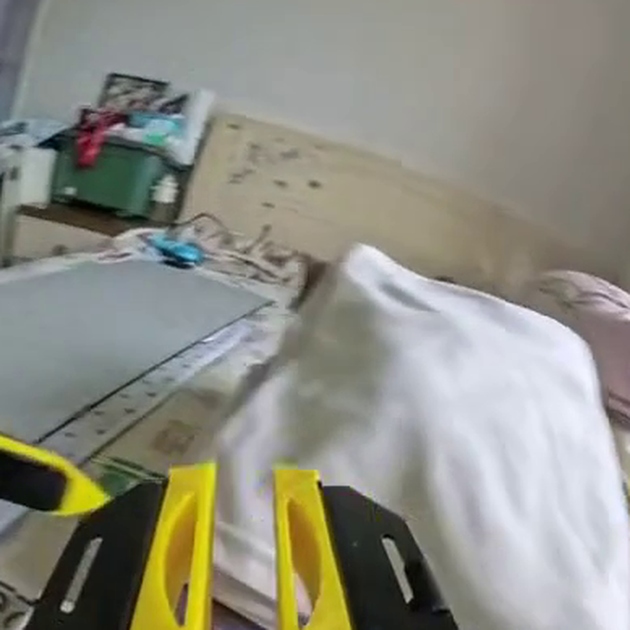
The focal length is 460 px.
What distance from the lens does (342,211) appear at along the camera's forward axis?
2420mm

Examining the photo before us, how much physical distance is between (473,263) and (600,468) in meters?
2.197

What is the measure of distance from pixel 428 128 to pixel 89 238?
68.64 inches

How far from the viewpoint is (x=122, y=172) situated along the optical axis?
217.5cm

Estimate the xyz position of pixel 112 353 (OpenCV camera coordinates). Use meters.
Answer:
(-0.362, 0.055, 0.781)

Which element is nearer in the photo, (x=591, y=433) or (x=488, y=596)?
(x=488, y=596)

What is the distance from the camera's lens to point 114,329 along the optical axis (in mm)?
898

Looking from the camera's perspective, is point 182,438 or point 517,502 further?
point 182,438

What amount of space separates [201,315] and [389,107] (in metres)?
1.764

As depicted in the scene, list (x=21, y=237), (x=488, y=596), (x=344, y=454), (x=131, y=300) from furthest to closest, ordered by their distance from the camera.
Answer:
(x=21, y=237) > (x=131, y=300) > (x=344, y=454) > (x=488, y=596)

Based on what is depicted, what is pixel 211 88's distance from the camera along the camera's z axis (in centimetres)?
242.3

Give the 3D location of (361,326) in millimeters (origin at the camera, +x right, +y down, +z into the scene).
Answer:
(40, 9, 397)

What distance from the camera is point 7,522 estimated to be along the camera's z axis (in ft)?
1.123

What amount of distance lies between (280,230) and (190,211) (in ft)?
1.610

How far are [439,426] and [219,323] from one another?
0.948 m

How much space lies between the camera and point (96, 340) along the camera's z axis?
814 mm

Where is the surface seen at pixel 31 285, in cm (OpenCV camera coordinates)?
(-68.5, -11.4, 102.0)

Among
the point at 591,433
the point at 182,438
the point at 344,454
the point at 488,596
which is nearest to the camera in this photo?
the point at 488,596

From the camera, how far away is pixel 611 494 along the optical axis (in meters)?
0.309

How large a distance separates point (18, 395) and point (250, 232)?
6.400 feet

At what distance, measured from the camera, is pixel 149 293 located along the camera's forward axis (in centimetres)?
122.5

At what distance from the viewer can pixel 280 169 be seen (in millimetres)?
2424

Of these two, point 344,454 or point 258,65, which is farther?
point 258,65
